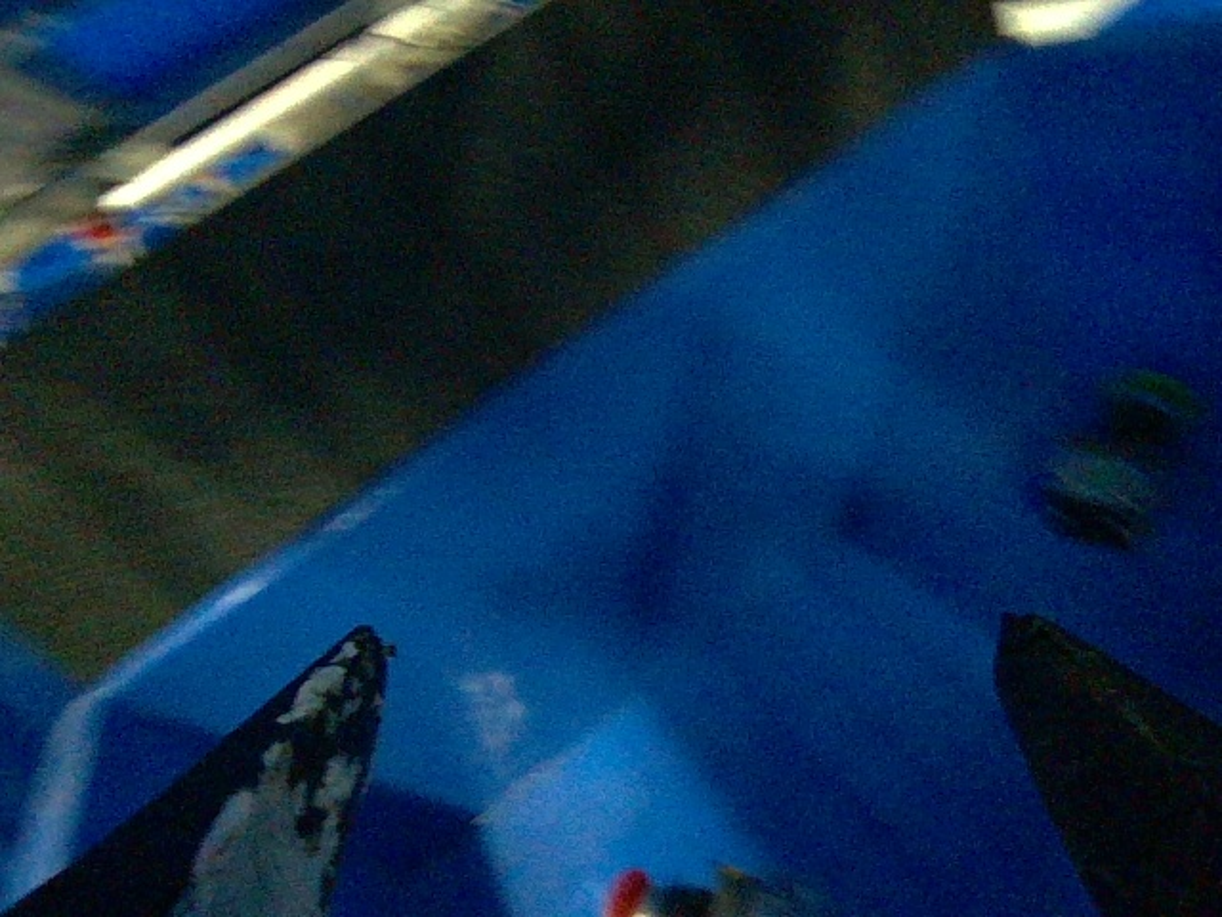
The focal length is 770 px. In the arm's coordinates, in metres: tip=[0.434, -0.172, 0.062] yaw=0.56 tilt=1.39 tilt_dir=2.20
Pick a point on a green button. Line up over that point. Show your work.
Green button: pixel (1117, 469)
Going straight down, the gripper lands: below the image
Offset right in the image ≈ 0.135 m
Offset up in the image ≈ 0.169 m
Image right, in the arm's axes = (cos(yaw), sin(yaw)) = (cos(0.56), sin(0.56)) = (0.847, 0.531)
Image up, in the arm's axes = (-sin(yaw), cos(yaw)) = (-0.531, 0.847)
Move = offset right × image right + offset up × image up = 0.135 × (0.847, 0.531) + 0.169 × (-0.531, 0.847) = (0.025, 0.215) m
Target = tip + move = (0.434, -0.172) + (0.025, 0.215) = (0.459, 0.043) m
Distance to move = √(0.025² + 0.215²) = 0.216 m
Lined up before the move (within 0.02 m)? 0.216 ≥ 0.02, so no
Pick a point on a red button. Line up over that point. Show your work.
Red button: pixel (631, 891)
Going straight down, the gripper lands: below the image
Offset right in the image ≈ -0.082 m
Offset up in the image ≈ 0.043 m
Image right, in the arm's axes = (cos(yaw), sin(yaw)) = (cos(0.56), sin(0.56)) = (0.847, 0.531)
Image up, in the arm's axes = (-sin(yaw), cos(yaw)) = (-0.531, 0.847)
Move = offset right × image right + offset up × image up = -0.082 × (0.847, 0.531) + 0.043 × (-0.531, 0.847) = (-0.092, -0.007) m
Target = tip + move = (0.434, -0.172) + (-0.092, -0.007) = (0.342, -0.179) m
Distance to move = √((-0.092)² + (-0.007)²) = 0.092 m
Lined up before the move (within 0.02 m)? 0.092 ≥ 0.02, so no
